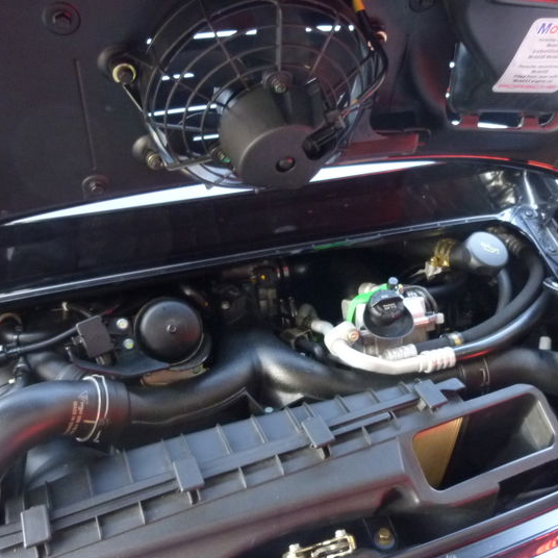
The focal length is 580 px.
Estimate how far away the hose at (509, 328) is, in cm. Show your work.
Edge pixels: (456, 355), (550, 296)
True size ~ 18.7 cm
Size in pixels = sqrt((550 - 456)**2 + (355 - 296)**2) = 111 px
Distance = focal length * true size / size in pixels = 580 * 18.7 / 111 = 97.7 cm
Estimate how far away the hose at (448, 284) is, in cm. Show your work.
Edge pixels: (429, 293), (466, 275)
True size ~ 7.5 cm
Size in pixels = sqrt((466 - 429)**2 + (293 - 275)**2) = 41 px
Distance = focal length * true size / size in pixels = 580 * 7.5 / 41 = 106.1 cm
